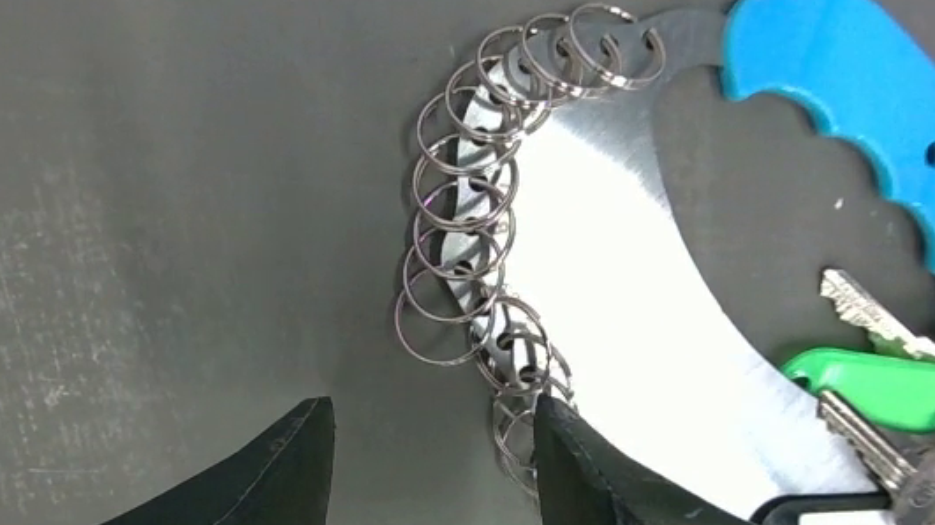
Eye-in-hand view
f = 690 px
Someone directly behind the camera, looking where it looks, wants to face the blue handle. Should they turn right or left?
Right

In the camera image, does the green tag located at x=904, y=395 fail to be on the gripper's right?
No

